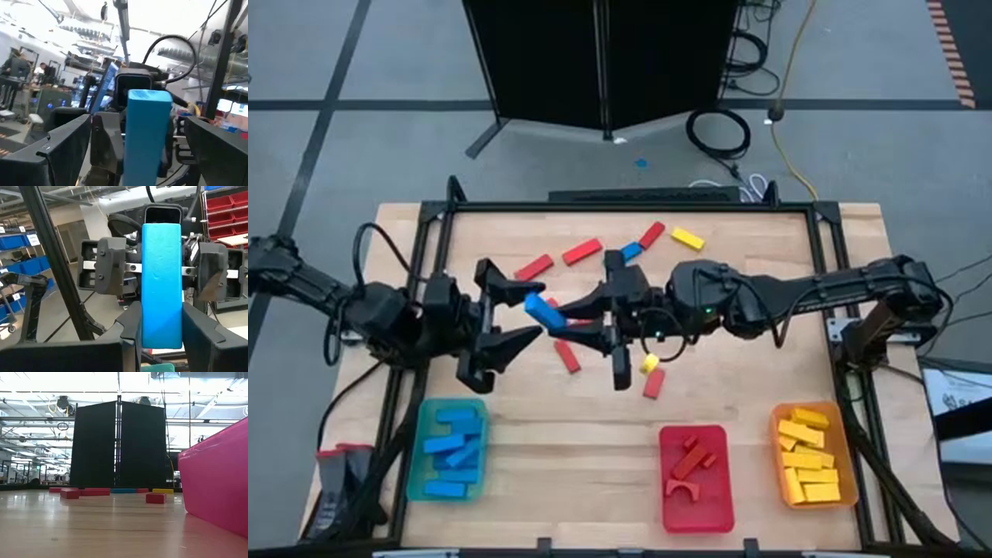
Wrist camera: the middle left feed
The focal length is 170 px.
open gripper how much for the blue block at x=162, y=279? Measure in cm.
2.2
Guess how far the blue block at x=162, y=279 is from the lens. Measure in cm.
9.5
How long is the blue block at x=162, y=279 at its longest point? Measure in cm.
7.1
